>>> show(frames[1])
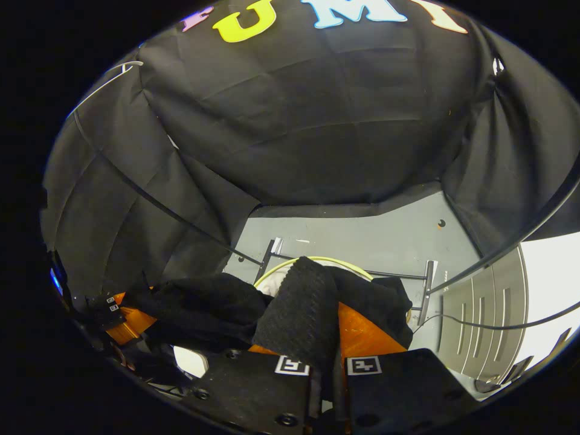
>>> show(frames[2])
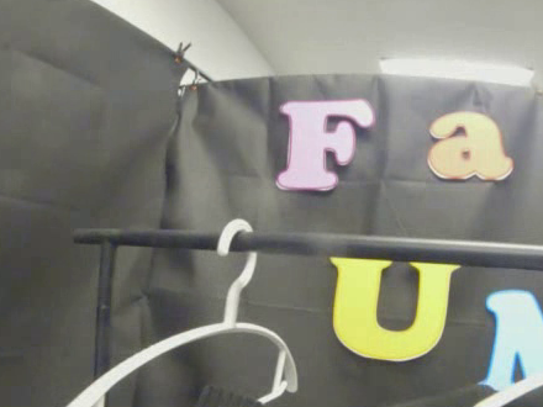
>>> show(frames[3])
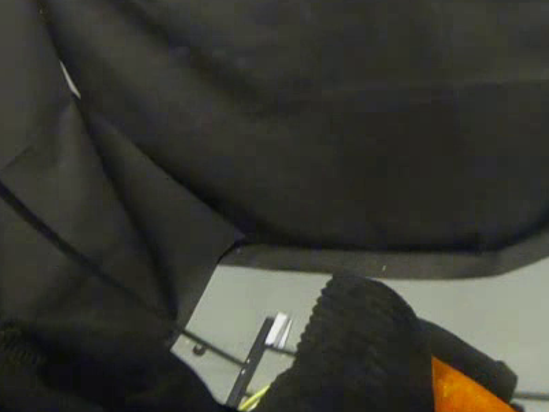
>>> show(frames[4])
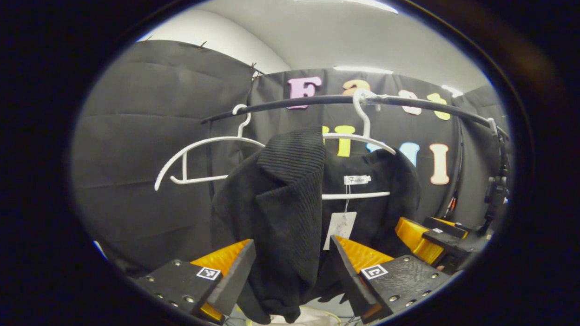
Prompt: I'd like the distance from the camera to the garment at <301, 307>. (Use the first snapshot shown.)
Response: 9.3cm

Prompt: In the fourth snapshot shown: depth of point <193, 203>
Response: 74.4cm

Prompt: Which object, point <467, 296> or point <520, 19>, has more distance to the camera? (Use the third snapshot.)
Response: Point <467, 296>

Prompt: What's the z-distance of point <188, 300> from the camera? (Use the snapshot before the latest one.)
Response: 136.6cm

